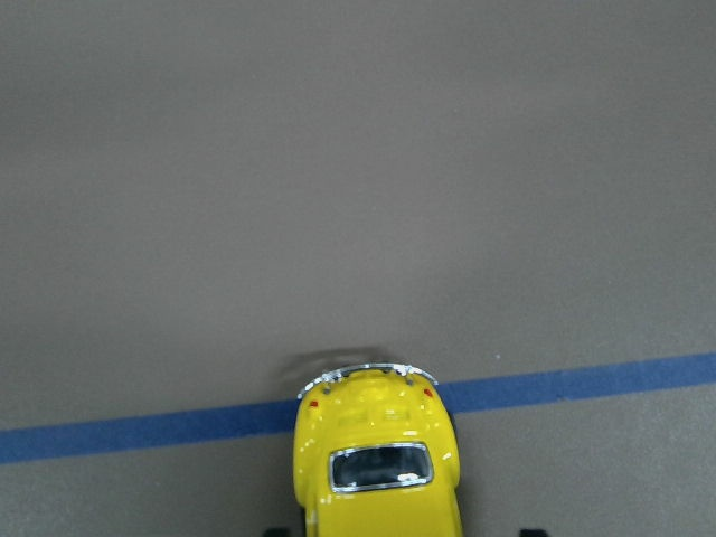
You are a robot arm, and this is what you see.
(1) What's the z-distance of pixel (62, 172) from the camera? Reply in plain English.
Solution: Its depth is about 16.7 cm.
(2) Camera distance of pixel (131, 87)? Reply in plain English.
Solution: I'd estimate 17.0 cm.
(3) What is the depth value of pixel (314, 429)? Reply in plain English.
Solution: Estimated at 14.3 cm.
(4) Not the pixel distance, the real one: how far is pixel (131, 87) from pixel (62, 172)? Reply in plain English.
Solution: 3.6 cm
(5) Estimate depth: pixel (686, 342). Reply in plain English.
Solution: The depth is 17.0 cm.
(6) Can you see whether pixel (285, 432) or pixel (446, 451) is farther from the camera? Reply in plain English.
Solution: I think pixel (285, 432).
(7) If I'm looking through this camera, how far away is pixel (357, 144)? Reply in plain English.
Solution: Estimated at 17.1 cm.
